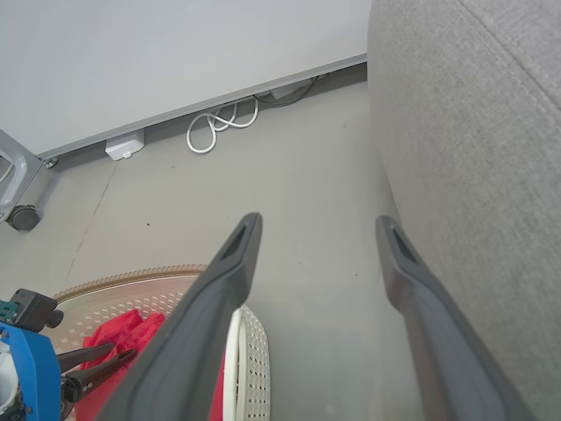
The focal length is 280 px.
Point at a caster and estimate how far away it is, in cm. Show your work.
Position in the image: (21, 217)
Edge pixels: (15, 229), (33, 206)
Span in pixels = √((33 - 15)² + (229 - 206)²) = 29 px
Actual span ≈ 6.6 cm
Depth = focal length × actual span / span in pixels = 280 × 6.6 / 29 = 63.7 cm
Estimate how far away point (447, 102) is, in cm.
16.5
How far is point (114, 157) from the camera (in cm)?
74.5
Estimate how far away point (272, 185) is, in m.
0.58
